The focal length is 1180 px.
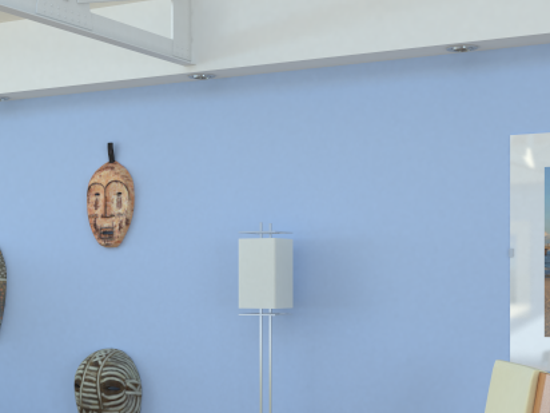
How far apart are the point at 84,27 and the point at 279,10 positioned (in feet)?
3.11

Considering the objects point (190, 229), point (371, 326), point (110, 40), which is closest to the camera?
point (110, 40)

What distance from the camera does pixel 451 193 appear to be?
4.99m

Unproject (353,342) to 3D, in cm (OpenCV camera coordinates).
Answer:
(33, 59, 514)

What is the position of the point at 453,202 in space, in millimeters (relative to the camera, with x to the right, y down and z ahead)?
(726, -13, 4982)

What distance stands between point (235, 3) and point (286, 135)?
619 millimetres

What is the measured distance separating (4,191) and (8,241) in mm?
257

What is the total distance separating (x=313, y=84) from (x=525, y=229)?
1.13 m

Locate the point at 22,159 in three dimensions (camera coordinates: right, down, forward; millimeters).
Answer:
(-1294, -242, 5998)

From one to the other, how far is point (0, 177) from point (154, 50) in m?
1.43

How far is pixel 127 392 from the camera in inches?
218

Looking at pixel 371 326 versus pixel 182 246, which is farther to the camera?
pixel 182 246

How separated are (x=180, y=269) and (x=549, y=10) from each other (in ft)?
6.55

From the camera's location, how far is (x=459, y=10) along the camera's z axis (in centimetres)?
481

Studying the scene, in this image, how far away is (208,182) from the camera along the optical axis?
550cm

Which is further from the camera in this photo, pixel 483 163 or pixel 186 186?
pixel 186 186

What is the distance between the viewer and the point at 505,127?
491cm

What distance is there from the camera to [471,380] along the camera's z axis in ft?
16.1

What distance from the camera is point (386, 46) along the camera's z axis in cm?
494

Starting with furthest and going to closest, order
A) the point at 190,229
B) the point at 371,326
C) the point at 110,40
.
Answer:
the point at 190,229
the point at 371,326
the point at 110,40

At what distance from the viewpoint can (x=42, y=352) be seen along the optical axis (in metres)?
5.88

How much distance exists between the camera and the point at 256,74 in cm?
542
